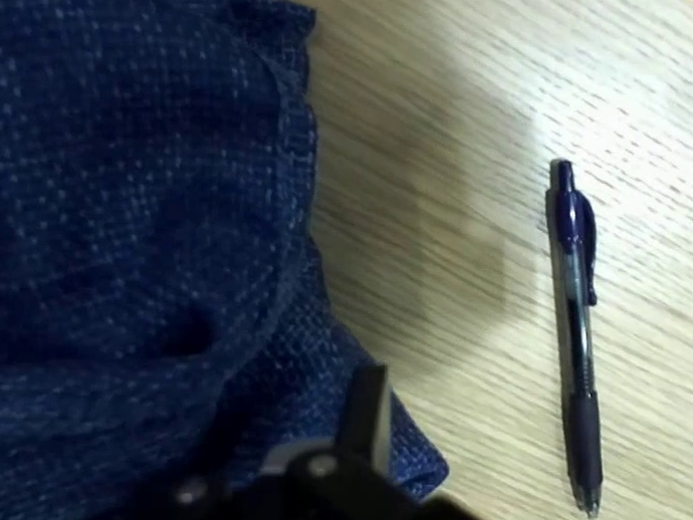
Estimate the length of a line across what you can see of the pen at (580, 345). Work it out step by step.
Physical span ≈ 14.6 cm
Endpoints: (566, 161), (594, 517)
Span in pixels = √((594 - 566)² + (517 - 161)²) = 357 px
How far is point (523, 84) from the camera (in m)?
0.264
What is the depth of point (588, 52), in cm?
26.4
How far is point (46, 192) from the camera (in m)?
0.179
